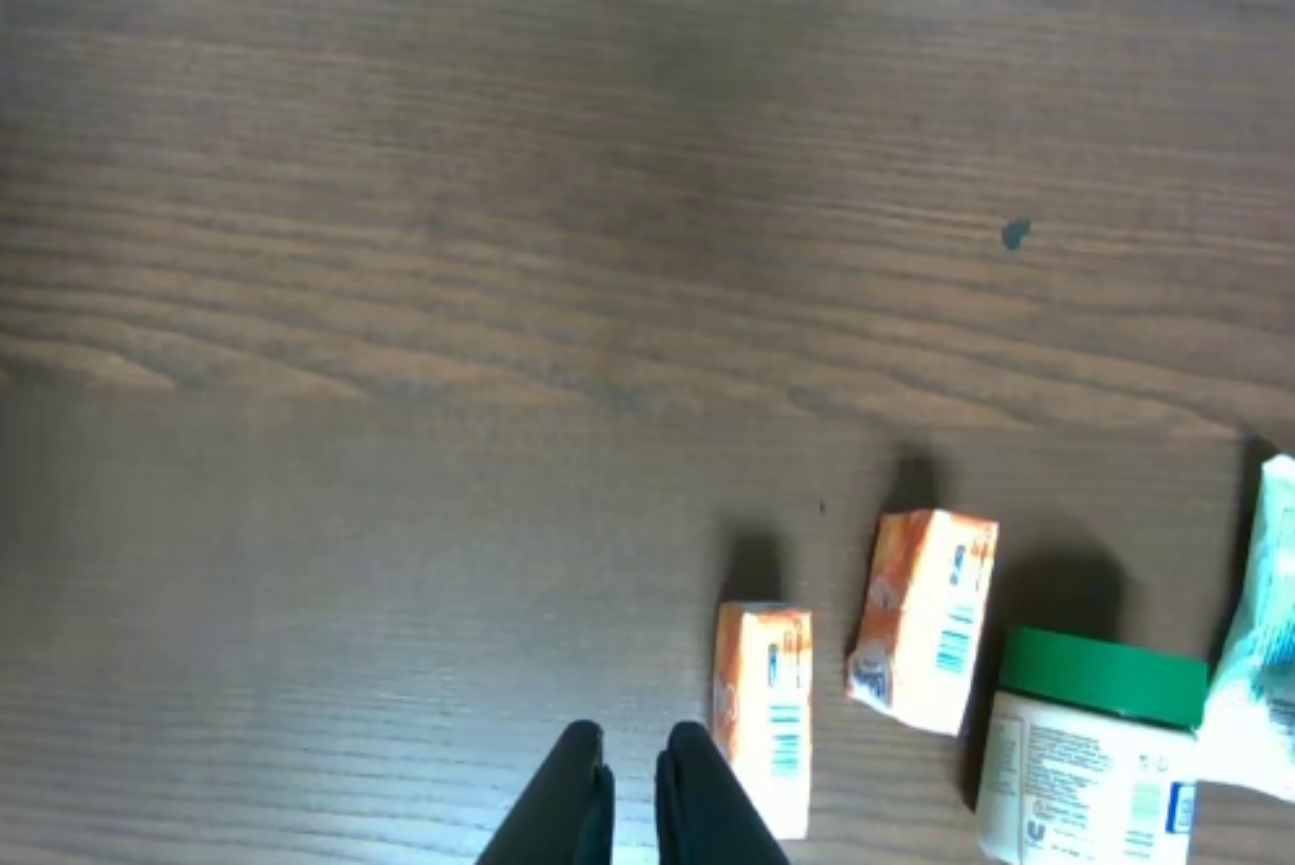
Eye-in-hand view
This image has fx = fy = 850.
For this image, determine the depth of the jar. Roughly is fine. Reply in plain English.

The estimated depth of the jar from the camera is 11 inches.

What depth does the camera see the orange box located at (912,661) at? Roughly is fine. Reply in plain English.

The orange box located at (912,661) sits 11 inches from the camera.

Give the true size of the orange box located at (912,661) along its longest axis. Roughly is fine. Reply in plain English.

The true length of the orange box located at (912,661), not its pixel size, is 3 inches.

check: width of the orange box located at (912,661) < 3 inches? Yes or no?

Yes.

